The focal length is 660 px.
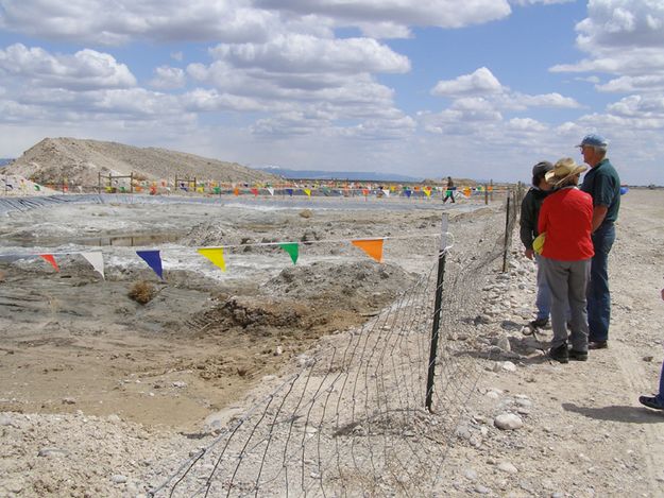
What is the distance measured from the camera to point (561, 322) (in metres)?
6.73

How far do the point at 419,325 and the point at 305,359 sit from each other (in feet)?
5.26

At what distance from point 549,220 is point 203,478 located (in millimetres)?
4166

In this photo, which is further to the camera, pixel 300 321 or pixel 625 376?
pixel 300 321

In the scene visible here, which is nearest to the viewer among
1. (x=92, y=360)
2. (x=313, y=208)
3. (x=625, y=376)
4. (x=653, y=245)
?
(x=625, y=376)

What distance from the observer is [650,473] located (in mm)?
4574

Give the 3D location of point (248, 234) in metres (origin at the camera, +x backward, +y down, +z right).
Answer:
(-23.12, -0.52, -2.93)

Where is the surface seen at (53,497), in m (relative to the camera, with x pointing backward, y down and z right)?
(-4.45, 1.67, -1.87)

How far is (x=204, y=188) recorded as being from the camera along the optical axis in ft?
196

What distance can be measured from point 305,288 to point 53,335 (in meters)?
4.66

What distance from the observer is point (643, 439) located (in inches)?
201

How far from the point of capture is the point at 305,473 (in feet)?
15.2

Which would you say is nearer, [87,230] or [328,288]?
[328,288]

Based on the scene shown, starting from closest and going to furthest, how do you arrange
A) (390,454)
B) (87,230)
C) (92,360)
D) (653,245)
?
1. (390,454)
2. (92,360)
3. (653,245)
4. (87,230)

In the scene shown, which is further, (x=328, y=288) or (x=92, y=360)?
(x=328, y=288)

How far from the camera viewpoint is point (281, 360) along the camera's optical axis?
9.12 metres

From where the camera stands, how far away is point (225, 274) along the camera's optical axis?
15.8m

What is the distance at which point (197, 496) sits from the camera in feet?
14.5

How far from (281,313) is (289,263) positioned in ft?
17.6

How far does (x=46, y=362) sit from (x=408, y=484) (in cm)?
678

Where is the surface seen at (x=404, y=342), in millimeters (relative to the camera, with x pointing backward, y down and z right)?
(-8031, 1134, 876)

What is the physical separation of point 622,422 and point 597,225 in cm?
216

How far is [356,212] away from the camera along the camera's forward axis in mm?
39844
